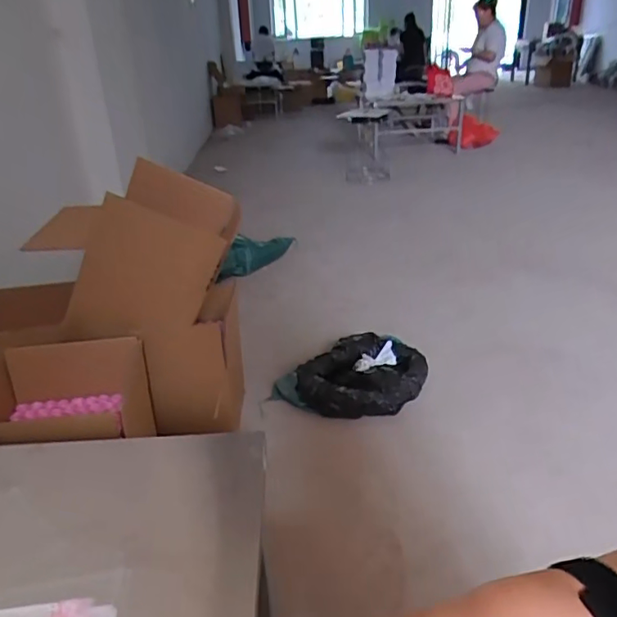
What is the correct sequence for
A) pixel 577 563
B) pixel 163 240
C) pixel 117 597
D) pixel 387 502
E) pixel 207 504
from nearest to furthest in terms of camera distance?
pixel 577 563, pixel 117 597, pixel 207 504, pixel 163 240, pixel 387 502

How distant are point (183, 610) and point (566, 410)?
140.1cm

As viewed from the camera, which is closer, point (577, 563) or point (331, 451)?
point (577, 563)

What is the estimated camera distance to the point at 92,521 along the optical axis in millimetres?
660

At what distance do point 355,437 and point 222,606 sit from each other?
0.993 meters

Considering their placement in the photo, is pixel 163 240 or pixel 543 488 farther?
pixel 543 488

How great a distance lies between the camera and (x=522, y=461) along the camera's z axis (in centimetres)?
153.2

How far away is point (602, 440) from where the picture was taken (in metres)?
1.569

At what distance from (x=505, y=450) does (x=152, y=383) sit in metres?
0.991

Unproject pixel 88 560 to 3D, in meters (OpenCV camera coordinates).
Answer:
(-0.243, 0.278, 0.599)

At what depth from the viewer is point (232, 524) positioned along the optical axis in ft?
2.136

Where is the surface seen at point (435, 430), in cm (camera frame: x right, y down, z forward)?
(36.1, 34.7, 153.6)

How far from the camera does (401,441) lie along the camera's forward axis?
151.7cm

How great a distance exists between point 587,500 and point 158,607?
1298 mm

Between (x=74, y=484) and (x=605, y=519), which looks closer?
(x=74, y=484)

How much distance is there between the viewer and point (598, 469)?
1.518m

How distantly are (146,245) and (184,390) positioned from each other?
14.79 inches

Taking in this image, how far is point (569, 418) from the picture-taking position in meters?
1.612

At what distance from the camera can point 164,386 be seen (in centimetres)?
133.4

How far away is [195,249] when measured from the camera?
1217 mm

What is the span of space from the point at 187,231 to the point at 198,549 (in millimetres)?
721

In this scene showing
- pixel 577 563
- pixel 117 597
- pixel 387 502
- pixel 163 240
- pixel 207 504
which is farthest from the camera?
pixel 387 502

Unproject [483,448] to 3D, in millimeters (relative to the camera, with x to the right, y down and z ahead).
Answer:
(495, 398, 1537)
